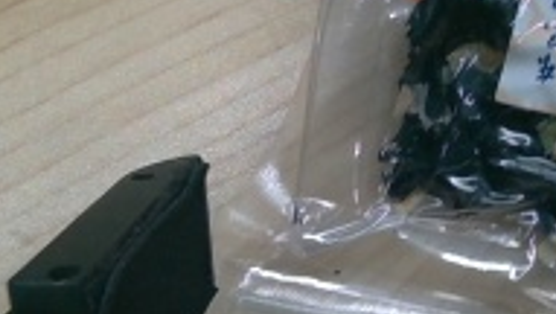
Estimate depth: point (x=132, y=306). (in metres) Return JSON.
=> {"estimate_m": 0.074}
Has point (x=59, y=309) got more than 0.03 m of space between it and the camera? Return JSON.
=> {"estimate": true}
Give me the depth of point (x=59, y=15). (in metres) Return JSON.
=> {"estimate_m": 0.146}
